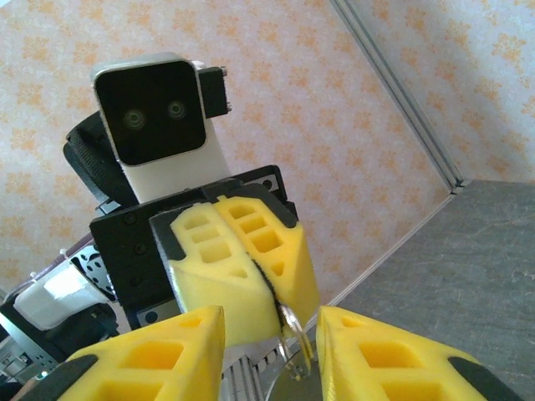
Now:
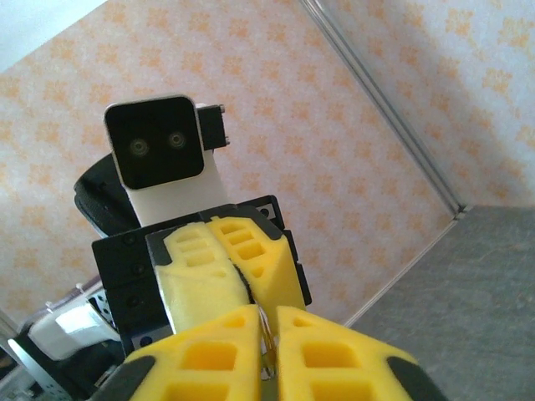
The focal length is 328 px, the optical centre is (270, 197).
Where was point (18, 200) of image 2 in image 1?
[1, 166]
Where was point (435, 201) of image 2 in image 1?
[432, 175]
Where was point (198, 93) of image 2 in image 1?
[191, 56]
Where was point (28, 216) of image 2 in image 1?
[13, 183]
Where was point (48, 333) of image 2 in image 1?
[33, 303]
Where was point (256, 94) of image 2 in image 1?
[252, 58]
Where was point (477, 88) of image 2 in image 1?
[487, 56]
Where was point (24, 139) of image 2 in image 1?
[4, 101]
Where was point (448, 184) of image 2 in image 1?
[447, 157]
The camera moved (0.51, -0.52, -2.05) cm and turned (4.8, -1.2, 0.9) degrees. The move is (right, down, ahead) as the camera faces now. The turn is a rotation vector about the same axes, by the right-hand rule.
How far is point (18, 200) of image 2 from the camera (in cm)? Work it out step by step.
In image 1: (1, 166)
Lens distortion: small
Without the rotation = (1, 166) rotated by (-4.8, 1.2, -0.9) degrees = (13, 198)
Parallax in x = 13 - 18 = -5 px, too small to triangulate
Estimated depth ≈ 71.3 cm
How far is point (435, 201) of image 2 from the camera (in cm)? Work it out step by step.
In image 1: (432, 175)
Lens distortion: small
Without the rotation = (432, 175) rotated by (-4.8, 1.2, -0.9) degrees = (440, 200)
Parallax in x = 440 - 435 = 5 px, too small to triangulate
Estimated depth ≈ 90.1 cm
